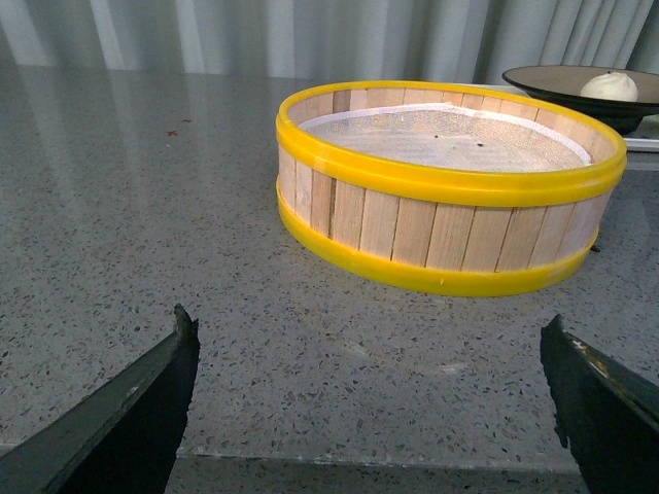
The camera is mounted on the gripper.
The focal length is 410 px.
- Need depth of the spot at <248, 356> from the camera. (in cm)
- Approximately 17.4 centimeters.
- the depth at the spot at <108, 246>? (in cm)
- Approximately 24.1 centimeters.
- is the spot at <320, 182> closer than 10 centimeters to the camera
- No.
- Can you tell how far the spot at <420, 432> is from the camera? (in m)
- Approximately 0.147 meters.
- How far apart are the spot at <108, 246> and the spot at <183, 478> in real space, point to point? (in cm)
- Approximately 15.5 centimeters.
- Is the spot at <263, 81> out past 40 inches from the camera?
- No.
